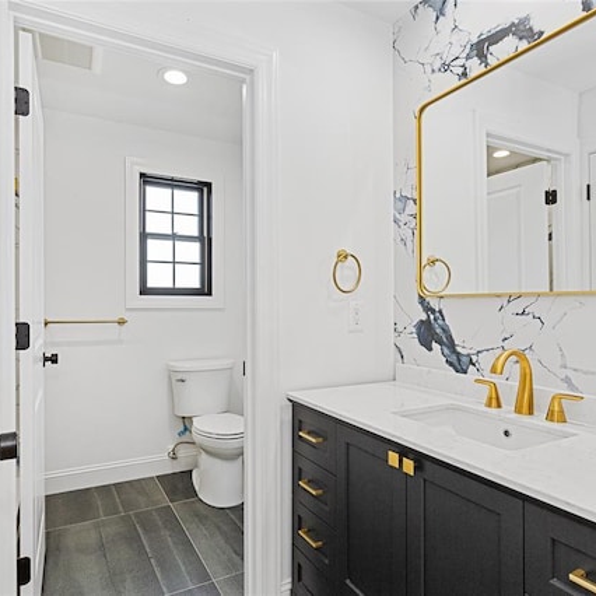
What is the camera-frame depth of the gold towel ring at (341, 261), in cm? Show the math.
Edges: (346, 249), (346, 294)
Physical span across the view ≈ 19.1 cm
Span in the image = 294 − 249 = 45 px
Focal length ≈ 460 px
Distance = focal length × physical span / span in the image = 460 × 19.1 / 45 = 195.2 cm
